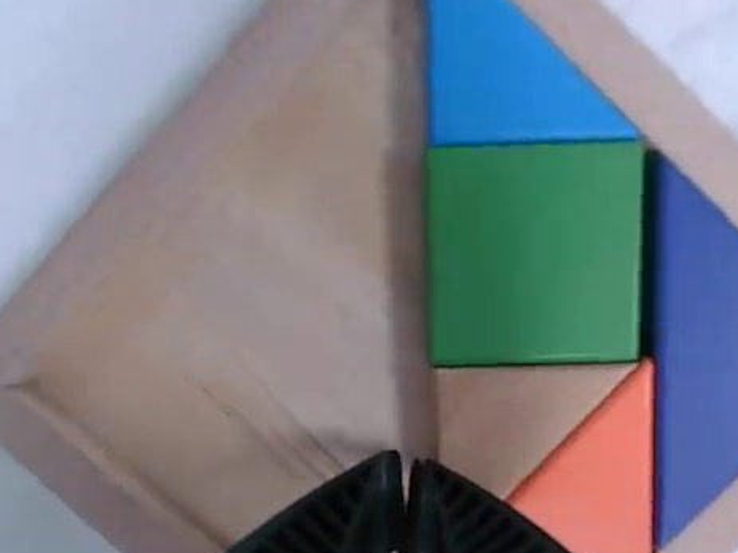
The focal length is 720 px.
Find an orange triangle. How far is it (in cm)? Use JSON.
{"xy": [585, 496], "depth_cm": 12.1}
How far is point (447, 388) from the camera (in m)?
0.120
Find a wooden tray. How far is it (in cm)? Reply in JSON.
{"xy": [214, 348], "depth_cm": 12.3}
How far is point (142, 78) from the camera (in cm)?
11.9
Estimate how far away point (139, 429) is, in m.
0.125
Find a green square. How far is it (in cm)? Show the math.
Position in the image: (533, 222)
Opposite edges: (534, 145), (537, 361)
Size in the image = √((537 − 534)² + (361 − 145)²) = 216 px
Real size ≈ 3.4 cm
Depth = focal length × real size ÷ size in the image = 720 × 3.4 ÷ 216 = 11.3 cm
